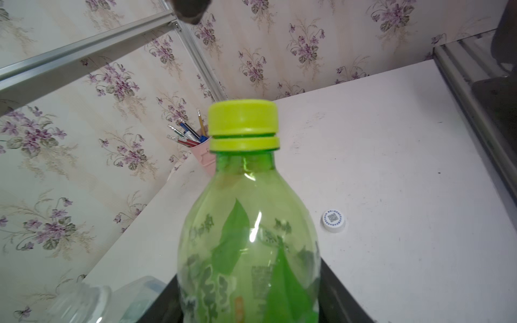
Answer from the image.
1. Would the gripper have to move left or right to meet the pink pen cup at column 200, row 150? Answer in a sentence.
Measured against the claw, the pink pen cup at column 200, row 150 lies left.
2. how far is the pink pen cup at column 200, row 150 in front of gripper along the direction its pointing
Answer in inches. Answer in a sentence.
The fingertips would draw level with the pink pen cup at column 200, row 150 after a forward move of 11.9 inches.
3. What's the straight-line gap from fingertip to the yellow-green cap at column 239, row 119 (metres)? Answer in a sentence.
The distance from the fingertips to the yellow-green cap at column 239, row 119 is 0.070 metres.
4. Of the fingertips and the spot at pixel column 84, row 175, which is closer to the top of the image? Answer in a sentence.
The spot at pixel column 84, row 175 is closer to the top edge than the fingertips.
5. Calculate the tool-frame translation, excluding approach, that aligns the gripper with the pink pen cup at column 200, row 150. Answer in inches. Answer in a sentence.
To line the gripper up with the pink pen cup at column 200, row 150 in its own frame, it should move 4.8 inches to the left and 3.0 inches down.
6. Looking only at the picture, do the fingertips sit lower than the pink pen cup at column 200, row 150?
Yes.
